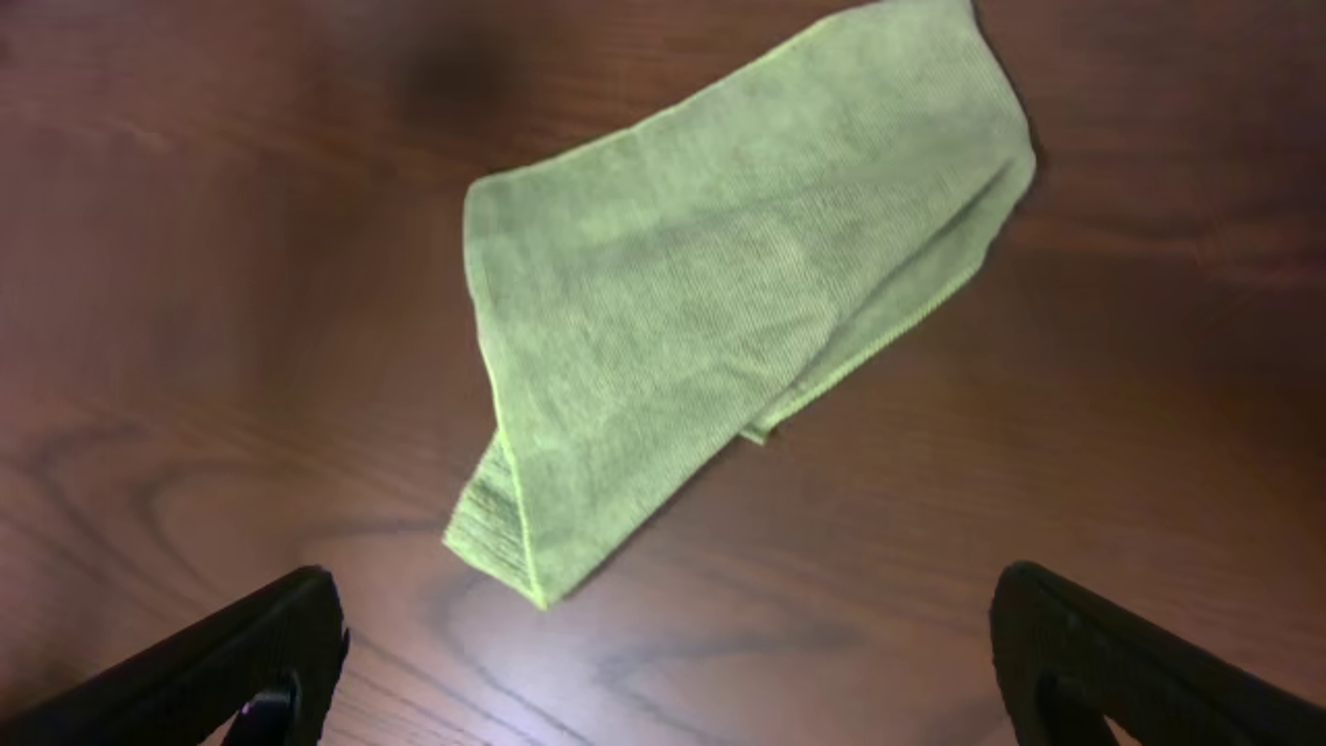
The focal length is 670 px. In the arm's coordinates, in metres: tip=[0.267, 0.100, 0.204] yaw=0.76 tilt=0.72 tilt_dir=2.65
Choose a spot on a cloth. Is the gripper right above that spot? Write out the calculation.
Cloth: pixel (707, 257)
Going straight down, the gripper lands at: (785, 564)
Error right in the picture: about -0.030 m
Error up in the picture: about 0.140 m
Picture right, in the arm's axes = (cos(yaw), sin(yaw)) = (cos(0.76), sin(0.76)) = (0.725, 0.689)
Picture up, in the arm's axes = (-sin(yaw), cos(yaw)) = (-0.689, 0.725)
Move = error right * picture right + error up * picture up = -0.030 * (0.725, 0.689) + 0.140 * (-0.689, 0.725) = (-0.118, 0.081) m
Goal = tip + move = (0.267, 0.100) + (-0.118, 0.081) = (0.149, 0.181) m
Length of the move = sqrt((-0.118)^2 + 0.081^2) = 0.143 m
Lined up (within 0.02 m)? 0.143 >= 0.02, so no
